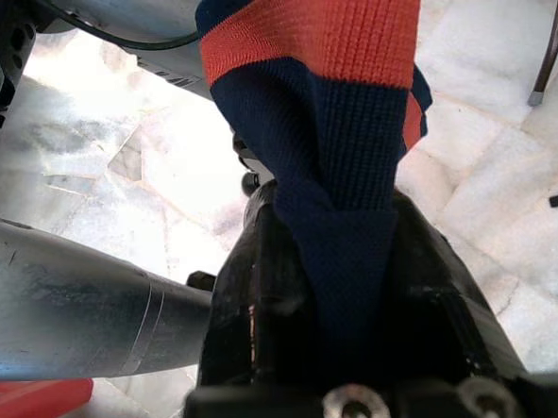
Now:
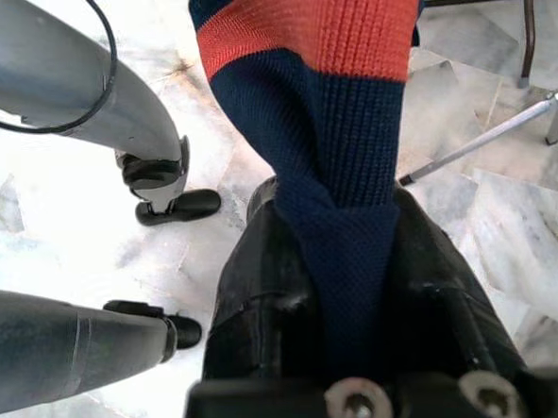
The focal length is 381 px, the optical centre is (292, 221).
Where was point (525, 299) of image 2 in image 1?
out of view
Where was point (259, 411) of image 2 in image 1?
on the gripper
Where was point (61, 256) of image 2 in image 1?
[168, 211]
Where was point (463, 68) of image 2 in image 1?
out of view
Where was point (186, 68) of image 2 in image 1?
hidden
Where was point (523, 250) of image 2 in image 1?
out of view
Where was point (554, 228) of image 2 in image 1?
out of view
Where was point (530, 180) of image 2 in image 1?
out of view
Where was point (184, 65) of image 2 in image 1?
hidden
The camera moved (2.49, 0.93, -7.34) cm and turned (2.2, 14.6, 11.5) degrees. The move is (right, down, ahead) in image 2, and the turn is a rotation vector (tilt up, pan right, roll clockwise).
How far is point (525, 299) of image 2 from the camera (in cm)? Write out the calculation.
Same point in image 1: out of view, so can't triangulate
Estimated depth ≈ 91.5 cm
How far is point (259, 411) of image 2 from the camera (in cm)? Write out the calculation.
Same point in image 1: it moves with the camera, so can't triangulate
Estimated depth ≈ 5.5 cm
